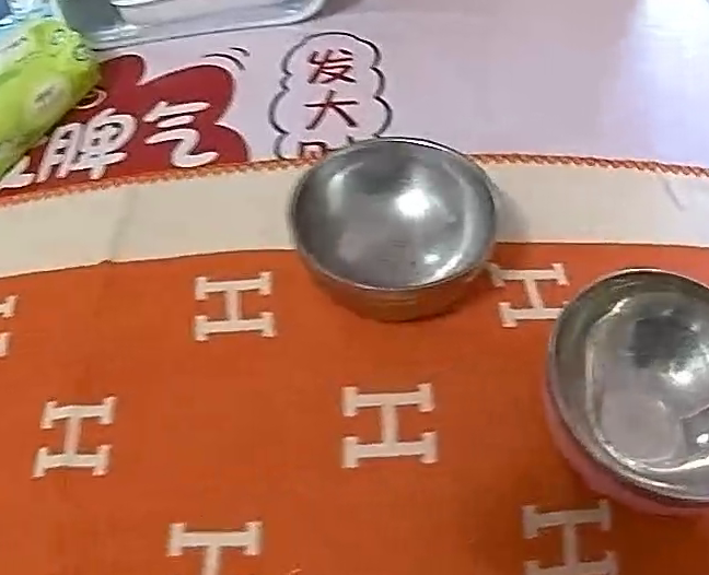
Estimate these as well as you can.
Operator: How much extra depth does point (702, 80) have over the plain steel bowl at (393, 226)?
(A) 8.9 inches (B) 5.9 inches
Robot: (B)
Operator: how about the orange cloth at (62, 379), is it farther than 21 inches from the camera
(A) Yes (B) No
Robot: (B)
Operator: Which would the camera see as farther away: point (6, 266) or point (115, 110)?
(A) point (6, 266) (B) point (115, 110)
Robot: (B)
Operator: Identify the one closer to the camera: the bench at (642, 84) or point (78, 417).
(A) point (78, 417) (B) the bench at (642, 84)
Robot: (A)
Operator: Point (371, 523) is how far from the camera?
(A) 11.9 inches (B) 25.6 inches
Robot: (A)
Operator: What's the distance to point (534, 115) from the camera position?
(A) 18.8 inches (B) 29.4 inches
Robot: (A)
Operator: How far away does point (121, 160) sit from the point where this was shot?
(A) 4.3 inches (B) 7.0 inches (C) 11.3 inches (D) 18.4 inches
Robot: (D)
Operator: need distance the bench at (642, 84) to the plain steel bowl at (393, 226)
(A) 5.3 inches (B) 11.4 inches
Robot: (B)
